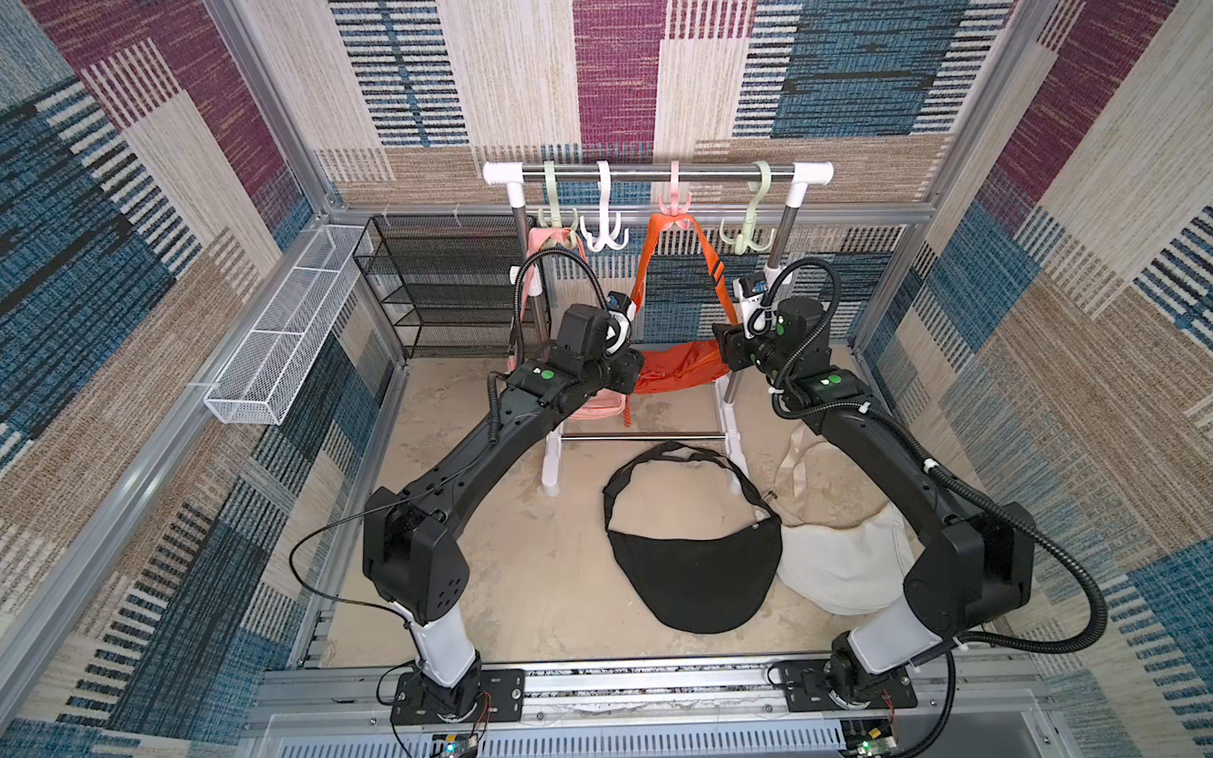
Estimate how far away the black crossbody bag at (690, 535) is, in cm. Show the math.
Edges: (620, 465), (760, 605)
Physical size: about 35.7 cm
Size in the image = sqrt((760 - 620)^2 + (605 - 465)^2) = 198 px
Focal length: about 480 px
Distance = focal length * physical size / size in the image = 480 * 35.7 / 198 = 86.5 cm
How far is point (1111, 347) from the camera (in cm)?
62.9
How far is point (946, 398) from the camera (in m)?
0.95
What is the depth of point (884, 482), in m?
0.53
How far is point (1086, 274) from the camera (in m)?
0.66
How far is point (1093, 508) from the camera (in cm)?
66.0
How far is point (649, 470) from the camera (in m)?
1.00
